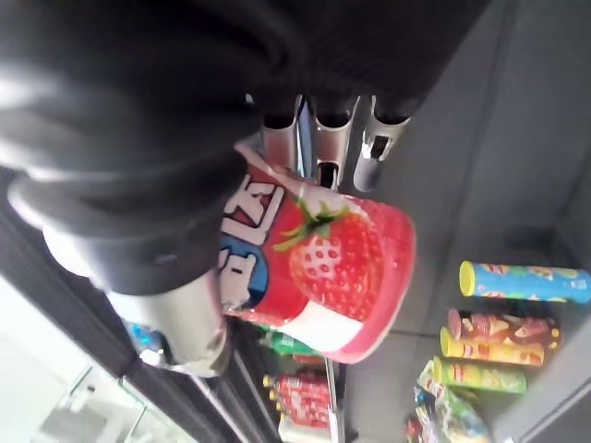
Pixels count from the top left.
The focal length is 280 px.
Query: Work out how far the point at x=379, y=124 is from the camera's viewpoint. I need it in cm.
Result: approximately 11.2 centimeters
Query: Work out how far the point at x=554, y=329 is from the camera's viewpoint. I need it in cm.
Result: approximately 53.3 centimeters
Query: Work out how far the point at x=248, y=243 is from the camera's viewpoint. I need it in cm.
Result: approximately 8.8 centimeters
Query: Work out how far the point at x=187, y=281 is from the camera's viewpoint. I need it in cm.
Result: approximately 6.8 centimeters
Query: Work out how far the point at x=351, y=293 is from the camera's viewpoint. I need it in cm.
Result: approximately 8.9 centimeters
